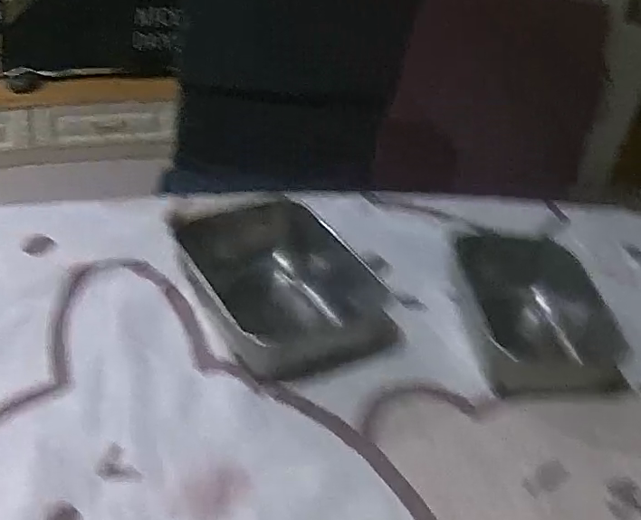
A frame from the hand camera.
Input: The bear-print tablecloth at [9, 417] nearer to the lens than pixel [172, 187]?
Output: Yep
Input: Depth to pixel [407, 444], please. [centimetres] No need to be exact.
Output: 39 cm
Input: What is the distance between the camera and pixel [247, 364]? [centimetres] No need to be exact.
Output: 41 cm
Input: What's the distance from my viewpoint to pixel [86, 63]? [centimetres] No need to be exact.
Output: 198 cm
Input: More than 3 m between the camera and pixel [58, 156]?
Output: Nope
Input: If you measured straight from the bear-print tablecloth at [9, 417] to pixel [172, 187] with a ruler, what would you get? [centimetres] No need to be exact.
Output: 88 cm
